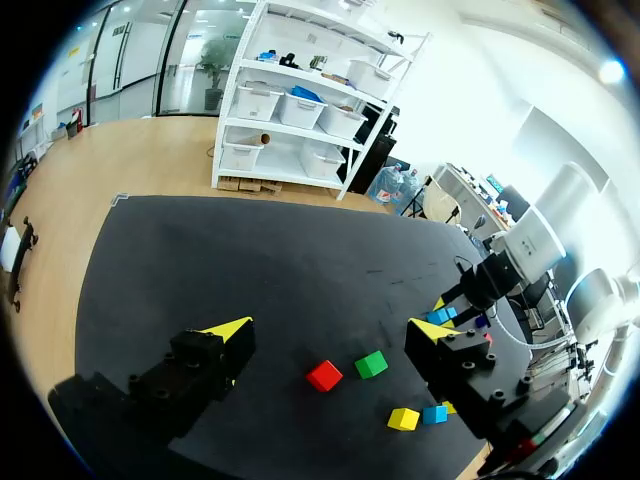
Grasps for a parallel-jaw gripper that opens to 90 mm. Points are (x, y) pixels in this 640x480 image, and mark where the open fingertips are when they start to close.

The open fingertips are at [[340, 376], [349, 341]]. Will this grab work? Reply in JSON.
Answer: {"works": false, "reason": "finger_hits_object"}

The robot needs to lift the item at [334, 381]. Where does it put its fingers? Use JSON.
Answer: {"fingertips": [[305, 389], [334, 365]]}

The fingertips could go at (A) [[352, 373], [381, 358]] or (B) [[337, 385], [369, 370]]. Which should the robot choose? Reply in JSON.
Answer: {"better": "A", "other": "finger_hits_object"}

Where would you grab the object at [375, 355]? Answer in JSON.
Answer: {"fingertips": [[350, 354], [383, 375]]}

